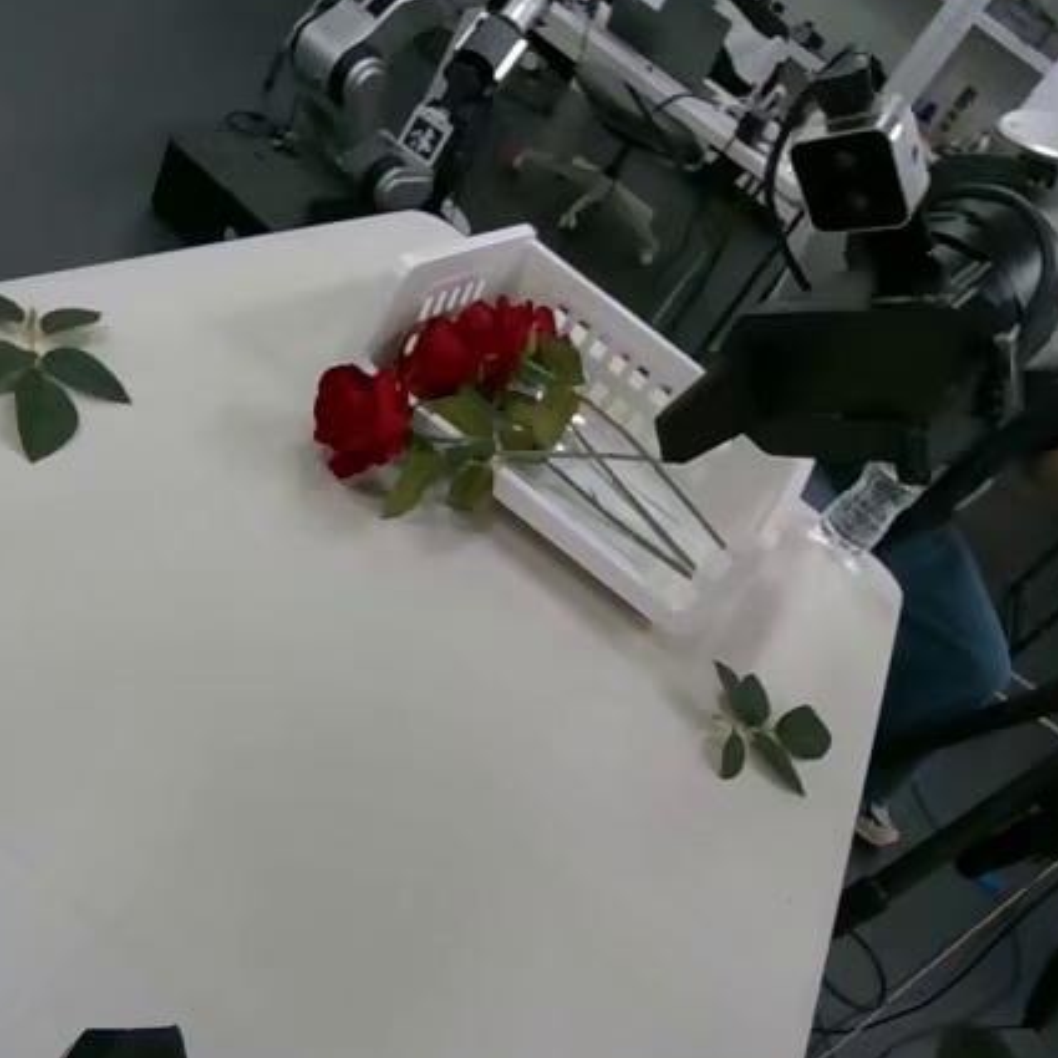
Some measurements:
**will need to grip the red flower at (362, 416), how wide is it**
64 millimetres

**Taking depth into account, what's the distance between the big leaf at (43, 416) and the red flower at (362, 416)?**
Best guess: 199 millimetres.

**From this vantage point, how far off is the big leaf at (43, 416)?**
Its depth is about 602 millimetres.

